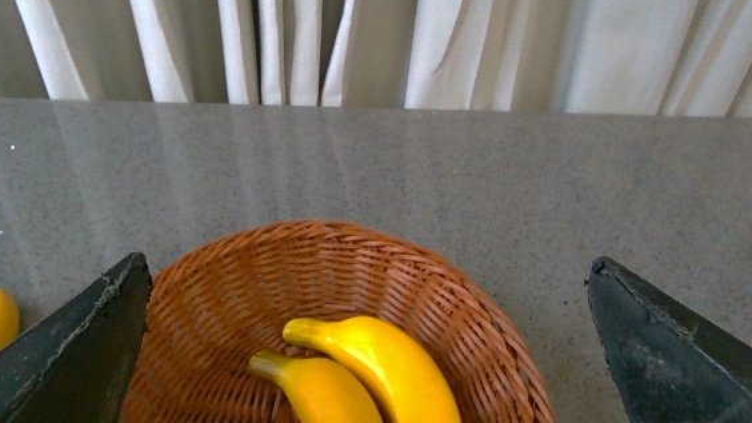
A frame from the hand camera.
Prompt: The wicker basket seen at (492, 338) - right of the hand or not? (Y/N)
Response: Y.

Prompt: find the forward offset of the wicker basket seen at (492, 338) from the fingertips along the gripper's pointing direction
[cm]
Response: 12.3

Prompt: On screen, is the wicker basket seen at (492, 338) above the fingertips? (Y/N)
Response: N.

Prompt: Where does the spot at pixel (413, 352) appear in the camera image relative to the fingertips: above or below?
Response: Below.

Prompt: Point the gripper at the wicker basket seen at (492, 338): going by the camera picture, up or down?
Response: down

